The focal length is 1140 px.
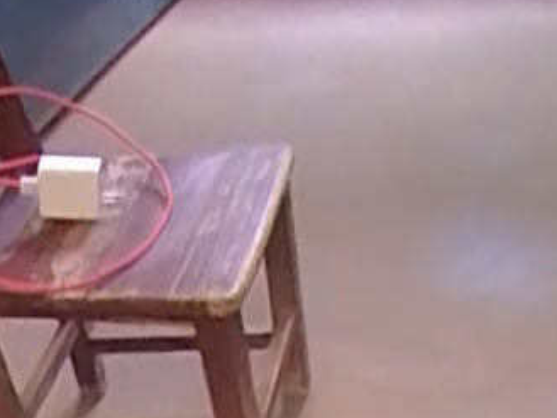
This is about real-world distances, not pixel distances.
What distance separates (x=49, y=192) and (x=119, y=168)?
6.45 inches

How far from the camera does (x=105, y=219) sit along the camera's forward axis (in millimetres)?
1267

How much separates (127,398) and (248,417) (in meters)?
0.59

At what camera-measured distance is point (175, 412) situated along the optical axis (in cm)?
168.9

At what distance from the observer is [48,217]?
120.1cm

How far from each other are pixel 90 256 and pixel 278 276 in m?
0.30

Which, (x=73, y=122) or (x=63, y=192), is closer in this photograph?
(x=63, y=192)

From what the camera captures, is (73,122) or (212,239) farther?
(73,122)

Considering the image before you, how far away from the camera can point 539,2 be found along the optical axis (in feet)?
9.18

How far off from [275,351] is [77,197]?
347 millimetres

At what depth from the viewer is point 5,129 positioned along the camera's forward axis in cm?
127.9

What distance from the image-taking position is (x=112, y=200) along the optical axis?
1290mm

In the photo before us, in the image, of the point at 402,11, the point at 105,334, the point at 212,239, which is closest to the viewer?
the point at 212,239

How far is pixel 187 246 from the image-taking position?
1222 mm

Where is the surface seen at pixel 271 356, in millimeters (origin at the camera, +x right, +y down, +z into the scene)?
(-9, 183, 1409)

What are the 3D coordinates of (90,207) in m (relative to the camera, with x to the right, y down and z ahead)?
(-0.195, -0.001, 1.187)

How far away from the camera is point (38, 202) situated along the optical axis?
1200mm

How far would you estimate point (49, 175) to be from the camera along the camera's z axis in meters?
1.19

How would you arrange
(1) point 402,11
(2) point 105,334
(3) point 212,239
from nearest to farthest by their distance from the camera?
(3) point 212,239 → (2) point 105,334 → (1) point 402,11

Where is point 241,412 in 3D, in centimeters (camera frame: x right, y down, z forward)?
(-3.7, 19.9, 110.2)

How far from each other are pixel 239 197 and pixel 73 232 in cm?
18.5

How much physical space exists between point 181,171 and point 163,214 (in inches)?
5.48
